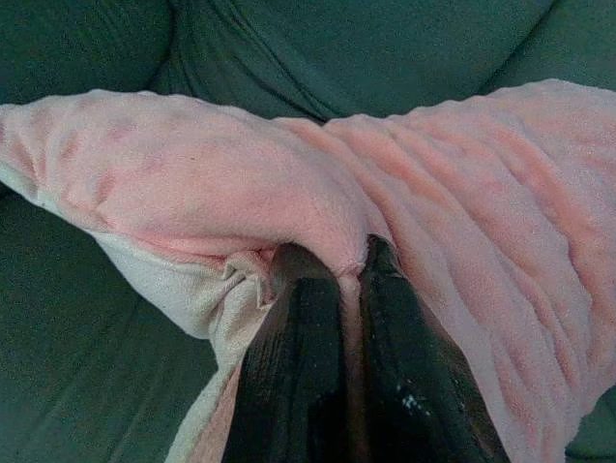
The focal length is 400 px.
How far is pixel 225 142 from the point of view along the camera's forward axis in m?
0.112

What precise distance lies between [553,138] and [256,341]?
17.6 centimetres

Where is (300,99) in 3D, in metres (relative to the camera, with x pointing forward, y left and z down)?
(0.589, 0.011, -0.198)

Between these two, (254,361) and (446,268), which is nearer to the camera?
(254,361)

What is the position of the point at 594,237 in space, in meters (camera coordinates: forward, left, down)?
(0.149, -0.110, 0.002)

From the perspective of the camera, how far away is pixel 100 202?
0.118 metres

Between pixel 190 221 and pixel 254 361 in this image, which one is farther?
pixel 190 221

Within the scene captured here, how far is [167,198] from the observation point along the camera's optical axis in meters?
0.107

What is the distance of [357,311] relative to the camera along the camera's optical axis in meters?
0.077

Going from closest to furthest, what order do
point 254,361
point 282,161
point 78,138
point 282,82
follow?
point 254,361
point 282,161
point 78,138
point 282,82

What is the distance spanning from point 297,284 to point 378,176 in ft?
0.237

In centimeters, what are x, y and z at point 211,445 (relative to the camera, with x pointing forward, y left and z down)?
(7.1, 1.7, 3.9)

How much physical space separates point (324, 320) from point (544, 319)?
100 mm

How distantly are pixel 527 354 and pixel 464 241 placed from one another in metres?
0.039

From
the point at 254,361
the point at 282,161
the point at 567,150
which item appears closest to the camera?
the point at 254,361

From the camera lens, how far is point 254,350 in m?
0.069

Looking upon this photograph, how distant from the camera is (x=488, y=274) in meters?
0.124

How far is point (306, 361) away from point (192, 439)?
0.110 ft

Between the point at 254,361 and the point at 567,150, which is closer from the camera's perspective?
the point at 254,361

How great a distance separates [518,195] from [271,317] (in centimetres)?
12.3

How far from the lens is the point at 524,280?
0.436ft

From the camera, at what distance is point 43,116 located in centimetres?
13.9

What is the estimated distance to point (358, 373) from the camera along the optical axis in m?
0.069
